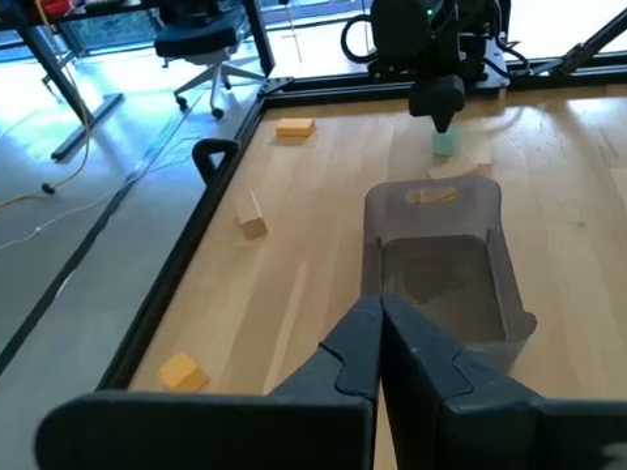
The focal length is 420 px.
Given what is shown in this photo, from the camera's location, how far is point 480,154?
1.930 ft

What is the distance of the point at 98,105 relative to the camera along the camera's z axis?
3.328m

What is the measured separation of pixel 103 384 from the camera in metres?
0.442

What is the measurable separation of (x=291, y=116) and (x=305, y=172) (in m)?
0.174

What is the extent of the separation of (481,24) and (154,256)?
1.687 metres

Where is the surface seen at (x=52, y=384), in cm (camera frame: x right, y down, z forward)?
(-92.9, 53.6, 155.7)

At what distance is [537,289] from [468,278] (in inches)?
2.77

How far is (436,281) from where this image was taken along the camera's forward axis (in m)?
0.458

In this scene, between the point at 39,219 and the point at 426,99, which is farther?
the point at 39,219

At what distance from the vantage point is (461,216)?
47.6 centimetres

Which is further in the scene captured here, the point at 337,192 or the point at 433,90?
the point at 337,192

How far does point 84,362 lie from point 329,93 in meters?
1.404

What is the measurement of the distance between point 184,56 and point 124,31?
5.793 ft

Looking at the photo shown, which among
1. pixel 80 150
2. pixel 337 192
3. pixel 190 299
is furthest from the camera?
pixel 80 150

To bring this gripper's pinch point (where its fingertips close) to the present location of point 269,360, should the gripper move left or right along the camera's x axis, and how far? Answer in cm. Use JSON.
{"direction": "left", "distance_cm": 6.2}

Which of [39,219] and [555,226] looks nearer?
[555,226]

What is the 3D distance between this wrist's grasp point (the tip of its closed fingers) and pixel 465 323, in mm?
343

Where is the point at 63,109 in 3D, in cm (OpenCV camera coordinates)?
(-194.7, -98.4, 341.8)

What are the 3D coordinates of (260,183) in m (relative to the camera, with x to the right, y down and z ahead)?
(-0.079, -0.078, 0.652)

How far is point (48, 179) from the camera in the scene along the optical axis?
2.660m

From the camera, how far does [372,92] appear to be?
746 mm

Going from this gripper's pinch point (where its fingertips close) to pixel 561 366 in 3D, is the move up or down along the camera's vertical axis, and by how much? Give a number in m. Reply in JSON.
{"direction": "down", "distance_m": 0.099}

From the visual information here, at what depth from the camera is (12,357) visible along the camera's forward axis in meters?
1.694

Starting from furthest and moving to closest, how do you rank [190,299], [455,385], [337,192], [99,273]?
[99,273] > [337,192] > [190,299] > [455,385]

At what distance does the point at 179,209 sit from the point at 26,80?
114.30 inches

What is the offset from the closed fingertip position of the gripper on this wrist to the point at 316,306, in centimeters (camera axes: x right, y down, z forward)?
(-1.3, 5.9, 36.5)

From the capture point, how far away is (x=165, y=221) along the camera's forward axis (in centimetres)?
211.0
